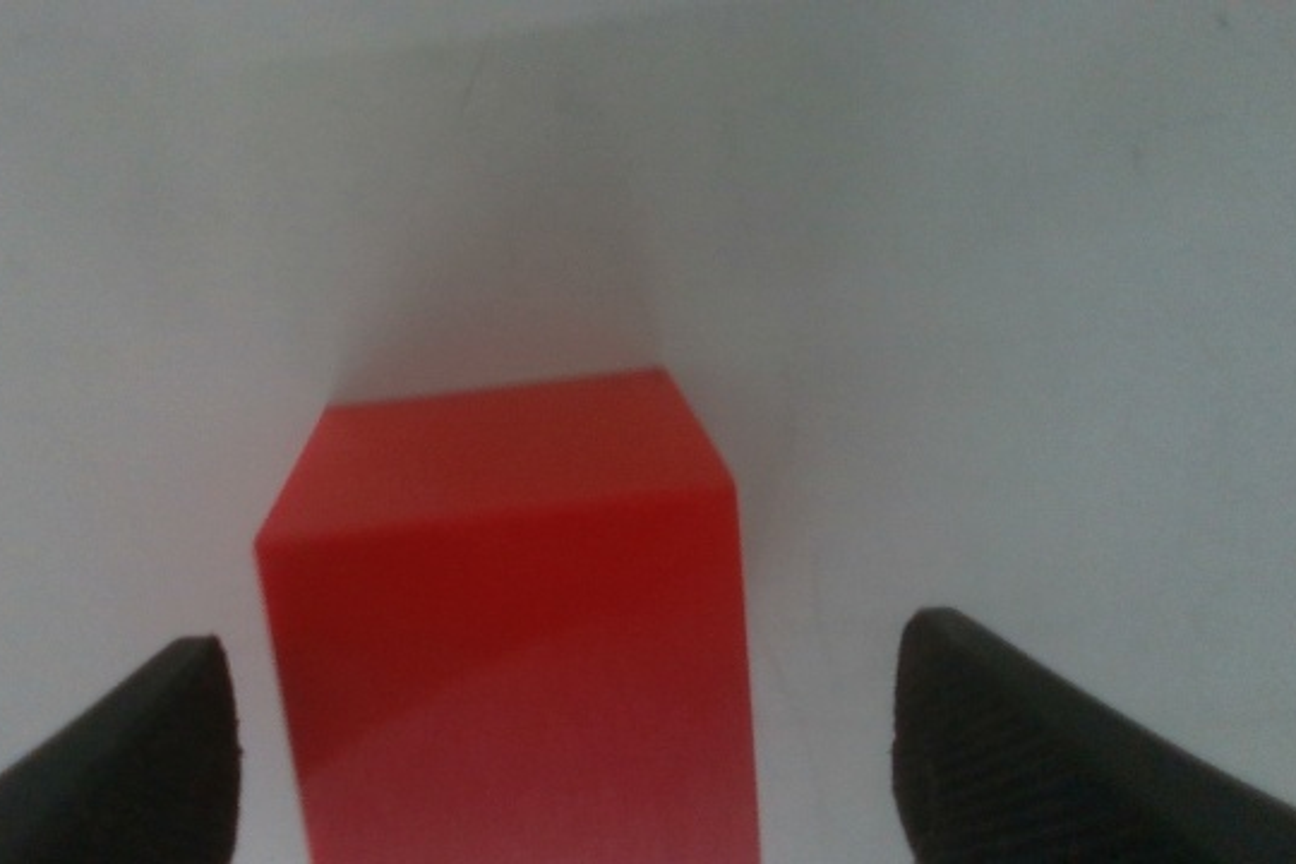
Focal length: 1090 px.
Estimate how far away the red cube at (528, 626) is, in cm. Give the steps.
Physical span: about 4.9 cm
Edges: (273, 642), (743, 613)
Span in the image = sqrt((743 - 273)^2 + (642 - 613)^2) = 471 px
Distance from the camera = focal length * physical span / span in the image = 1090 * 4.9 / 471 = 11.3 cm
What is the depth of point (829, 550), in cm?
17.5
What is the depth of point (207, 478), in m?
0.164
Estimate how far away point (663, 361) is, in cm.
16.4
